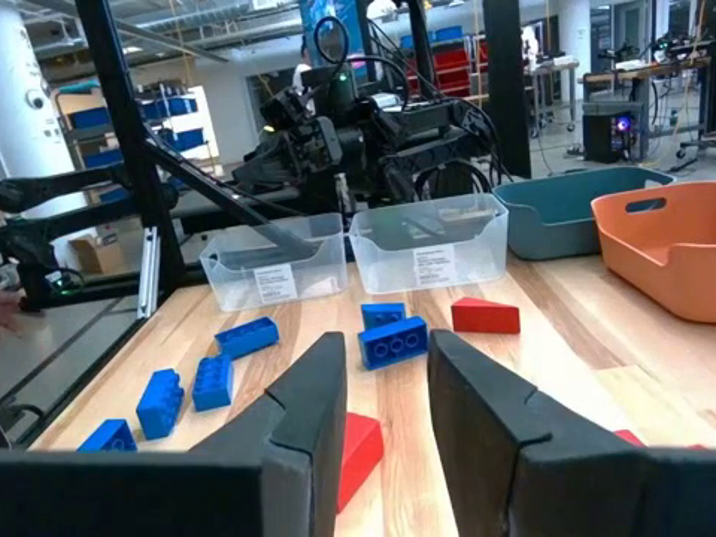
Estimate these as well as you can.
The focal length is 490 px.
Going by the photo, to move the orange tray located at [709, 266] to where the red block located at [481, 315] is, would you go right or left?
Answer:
Left.
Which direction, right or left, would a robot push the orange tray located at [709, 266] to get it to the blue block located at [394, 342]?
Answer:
Left.
